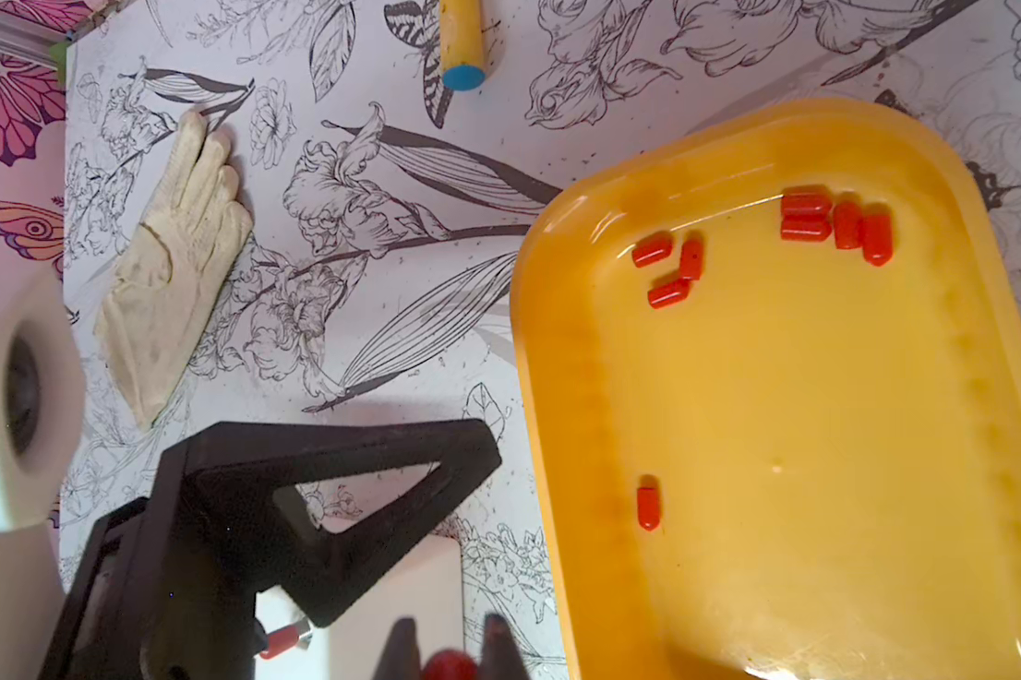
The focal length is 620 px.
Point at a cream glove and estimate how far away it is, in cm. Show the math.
Pixel: (182, 252)
Endpoints: (120, 390), (226, 149)
Span in pixels = √((226 - 120)² + (390 - 149)²) = 263 px
Real span ≈ 24.1 cm
Depth = focal length · real span / span in pixels = 620 · 24.1 / 263 = 56.8 cm
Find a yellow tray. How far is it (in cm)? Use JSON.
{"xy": [846, 663], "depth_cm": 25.2}
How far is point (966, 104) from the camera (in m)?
0.240
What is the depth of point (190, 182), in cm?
53.5
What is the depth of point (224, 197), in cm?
49.5
